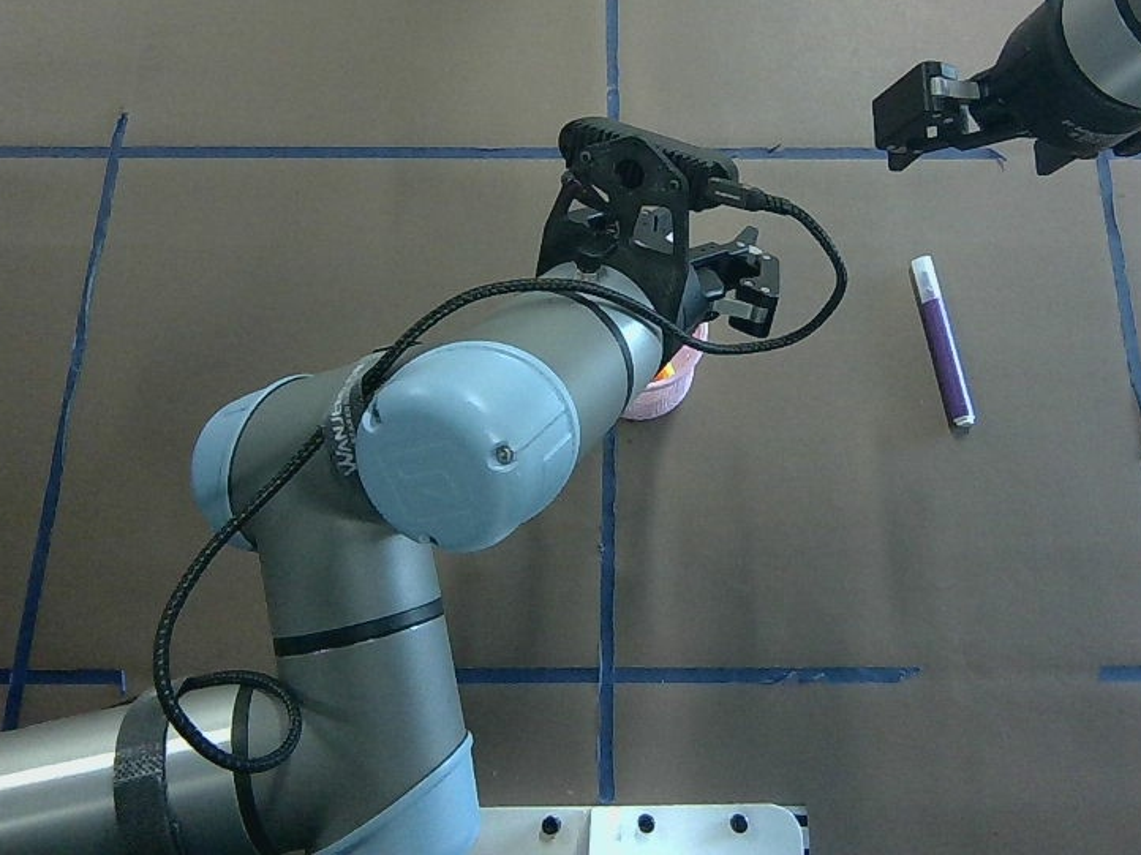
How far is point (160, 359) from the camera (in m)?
0.828
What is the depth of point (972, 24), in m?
0.942
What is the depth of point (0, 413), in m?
0.818
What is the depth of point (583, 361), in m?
0.462
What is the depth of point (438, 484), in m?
0.415
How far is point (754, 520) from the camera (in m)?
0.794
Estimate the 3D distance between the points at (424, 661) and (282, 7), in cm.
64.8
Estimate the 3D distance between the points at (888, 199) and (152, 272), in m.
0.582
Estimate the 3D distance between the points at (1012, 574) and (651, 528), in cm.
25.8
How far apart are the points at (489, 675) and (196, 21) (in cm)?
58.9
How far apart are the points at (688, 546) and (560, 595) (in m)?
0.096
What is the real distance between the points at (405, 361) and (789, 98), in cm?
54.7
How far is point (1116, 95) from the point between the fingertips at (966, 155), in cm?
18.4
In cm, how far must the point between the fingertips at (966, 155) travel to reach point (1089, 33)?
19.7
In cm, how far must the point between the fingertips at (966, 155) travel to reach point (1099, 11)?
20.8
